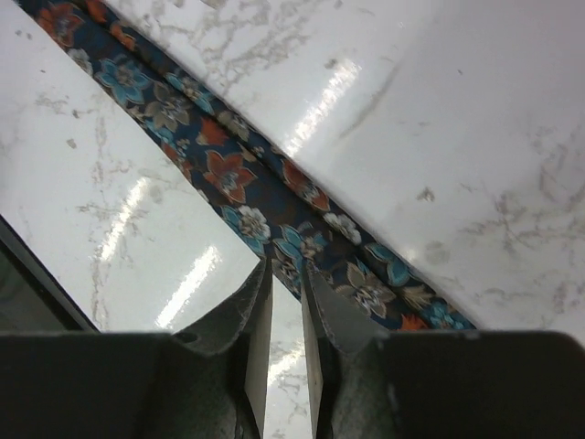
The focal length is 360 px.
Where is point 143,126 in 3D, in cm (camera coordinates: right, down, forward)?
(-9.8, -6.2, 23.6)

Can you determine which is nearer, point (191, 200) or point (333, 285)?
point (333, 285)

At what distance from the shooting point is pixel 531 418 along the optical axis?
29 millimetres

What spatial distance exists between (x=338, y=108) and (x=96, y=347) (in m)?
0.179

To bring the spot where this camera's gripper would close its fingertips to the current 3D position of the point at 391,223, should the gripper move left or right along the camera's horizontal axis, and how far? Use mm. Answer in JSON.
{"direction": "right", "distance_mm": 57}

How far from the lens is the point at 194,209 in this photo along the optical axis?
251 mm

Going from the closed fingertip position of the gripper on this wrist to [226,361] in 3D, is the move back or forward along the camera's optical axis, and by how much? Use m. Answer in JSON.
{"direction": "back", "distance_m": 0.083}

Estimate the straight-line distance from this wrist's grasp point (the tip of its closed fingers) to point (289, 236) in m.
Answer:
0.058

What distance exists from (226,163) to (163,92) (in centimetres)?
6.0

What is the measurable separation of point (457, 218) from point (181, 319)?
0.218 meters

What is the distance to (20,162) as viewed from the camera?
323 millimetres

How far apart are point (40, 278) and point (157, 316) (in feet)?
0.521

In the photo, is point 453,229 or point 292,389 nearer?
point 453,229

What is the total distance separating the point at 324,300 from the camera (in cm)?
10.2

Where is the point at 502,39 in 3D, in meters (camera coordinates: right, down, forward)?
(0.093, -0.079, 0.155)

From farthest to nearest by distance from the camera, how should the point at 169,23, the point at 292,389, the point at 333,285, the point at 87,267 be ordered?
the point at 87,267 → the point at 292,389 → the point at 169,23 → the point at 333,285

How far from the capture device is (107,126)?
0.266 m

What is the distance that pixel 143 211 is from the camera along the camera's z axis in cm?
27.3

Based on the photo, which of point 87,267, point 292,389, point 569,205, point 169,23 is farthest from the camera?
point 87,267

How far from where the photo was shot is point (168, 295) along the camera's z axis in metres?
0.285

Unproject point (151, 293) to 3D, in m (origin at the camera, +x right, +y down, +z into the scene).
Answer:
(-0.115, 0.060, 0.293)

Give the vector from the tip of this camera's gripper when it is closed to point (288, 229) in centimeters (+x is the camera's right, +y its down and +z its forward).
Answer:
(0.1, -1.6, 5.7)

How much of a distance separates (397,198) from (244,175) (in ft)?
0.288

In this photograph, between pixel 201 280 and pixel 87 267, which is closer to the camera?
pixel 201 280

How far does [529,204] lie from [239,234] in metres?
0.160

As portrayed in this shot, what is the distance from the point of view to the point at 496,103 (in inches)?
6.35

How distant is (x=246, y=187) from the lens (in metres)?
0.211
